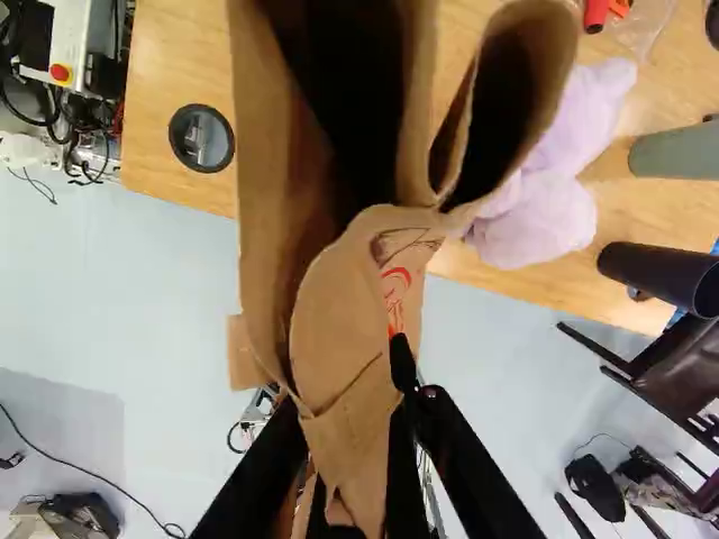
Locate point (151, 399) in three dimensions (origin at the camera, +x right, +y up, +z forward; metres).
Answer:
(-1.070, -0.580, 1.306)

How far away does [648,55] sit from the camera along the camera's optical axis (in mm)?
397

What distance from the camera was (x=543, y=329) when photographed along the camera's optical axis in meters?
1.362

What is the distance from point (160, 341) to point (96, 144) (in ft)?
2.896

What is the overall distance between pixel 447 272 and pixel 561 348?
131.7 cm

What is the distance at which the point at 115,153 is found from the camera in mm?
659

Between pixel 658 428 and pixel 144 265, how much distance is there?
2.977 m

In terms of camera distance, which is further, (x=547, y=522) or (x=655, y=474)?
(x=547, y=522)

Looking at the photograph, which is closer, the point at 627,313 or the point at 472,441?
the point at 472,441

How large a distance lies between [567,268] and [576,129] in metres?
0.277

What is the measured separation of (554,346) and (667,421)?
1.076 meters

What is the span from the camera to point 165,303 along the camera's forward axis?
1167 millimetres

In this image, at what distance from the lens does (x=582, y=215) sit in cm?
29.4

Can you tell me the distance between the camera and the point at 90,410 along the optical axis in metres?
1.306

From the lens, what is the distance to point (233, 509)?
81mm

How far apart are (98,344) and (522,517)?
5.631 feet

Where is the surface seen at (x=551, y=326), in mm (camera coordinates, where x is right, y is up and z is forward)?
(927, -229, 1360)

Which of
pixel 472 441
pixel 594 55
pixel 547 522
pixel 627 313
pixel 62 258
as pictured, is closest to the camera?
pixel 472 441

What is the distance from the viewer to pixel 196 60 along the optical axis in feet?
1.200

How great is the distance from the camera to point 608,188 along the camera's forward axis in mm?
460

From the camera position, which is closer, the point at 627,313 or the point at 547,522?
the point at 627,313

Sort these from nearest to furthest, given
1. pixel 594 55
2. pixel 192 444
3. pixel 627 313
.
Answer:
pixel 594 55 → pixel 627 313 → pixel 192 444

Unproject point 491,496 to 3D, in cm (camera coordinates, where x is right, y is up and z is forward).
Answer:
(3.9, -6.9, 8.4)
